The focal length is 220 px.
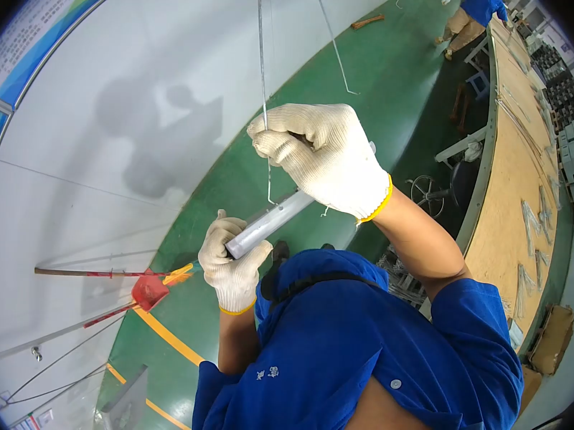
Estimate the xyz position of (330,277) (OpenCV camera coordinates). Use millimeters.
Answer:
(90, 127, 437)

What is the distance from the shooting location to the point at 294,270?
515 mm

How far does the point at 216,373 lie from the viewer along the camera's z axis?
0.957 ft

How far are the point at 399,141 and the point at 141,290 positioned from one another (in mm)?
2212

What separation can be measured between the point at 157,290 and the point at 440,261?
1.62 m

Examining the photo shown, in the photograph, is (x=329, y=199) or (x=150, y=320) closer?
(x=329, y=199)

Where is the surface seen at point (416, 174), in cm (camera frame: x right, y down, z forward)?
(94.7, -31.0, 140.8)

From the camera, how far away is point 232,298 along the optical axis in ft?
0.95

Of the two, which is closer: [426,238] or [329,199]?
[329,199]

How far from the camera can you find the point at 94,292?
769 millimetres

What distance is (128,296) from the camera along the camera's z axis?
116.4cm

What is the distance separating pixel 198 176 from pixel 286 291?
1.07 meters

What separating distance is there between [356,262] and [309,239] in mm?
852

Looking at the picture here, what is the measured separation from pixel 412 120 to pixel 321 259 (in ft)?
5.12

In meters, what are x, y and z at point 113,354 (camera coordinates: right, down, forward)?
(-1.472, 1.154, 1.140)

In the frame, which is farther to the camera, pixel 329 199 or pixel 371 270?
pixel 371 270

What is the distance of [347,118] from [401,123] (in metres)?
1.69

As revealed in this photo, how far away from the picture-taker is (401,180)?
1440 mm

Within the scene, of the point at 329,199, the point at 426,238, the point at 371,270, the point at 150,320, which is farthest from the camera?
the point at 150,320

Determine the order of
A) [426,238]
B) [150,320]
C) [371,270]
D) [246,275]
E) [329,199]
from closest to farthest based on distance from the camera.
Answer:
1. [329,199]
2. [426,238]
3. [246,275]
4. [371,270]
5. [150,320]

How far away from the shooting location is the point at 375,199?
0.19 metres

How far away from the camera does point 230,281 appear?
0.905 feet

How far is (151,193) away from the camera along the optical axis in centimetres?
94.7
